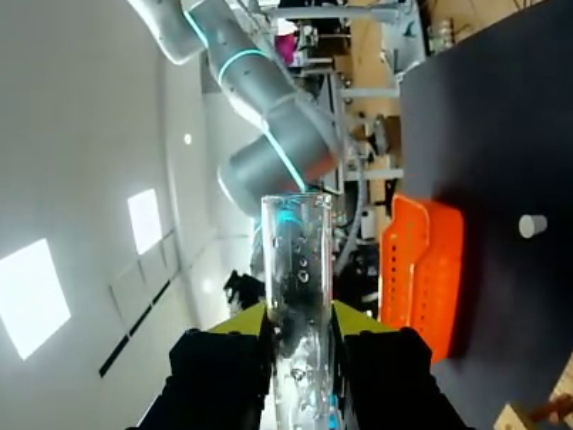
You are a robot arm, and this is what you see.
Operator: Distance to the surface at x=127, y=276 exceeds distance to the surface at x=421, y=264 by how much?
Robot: 2229 mm
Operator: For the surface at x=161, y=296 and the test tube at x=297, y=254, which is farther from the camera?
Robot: the surface at x=161, y=296
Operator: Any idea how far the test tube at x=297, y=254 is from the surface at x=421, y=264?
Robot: 334 mm
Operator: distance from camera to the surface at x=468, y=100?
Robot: 331 mm
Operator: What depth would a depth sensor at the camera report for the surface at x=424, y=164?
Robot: 509 mm
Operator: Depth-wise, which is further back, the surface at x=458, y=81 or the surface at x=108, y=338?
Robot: the surface at x=108, y=338
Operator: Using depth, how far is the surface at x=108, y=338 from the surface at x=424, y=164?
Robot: 2656 mm
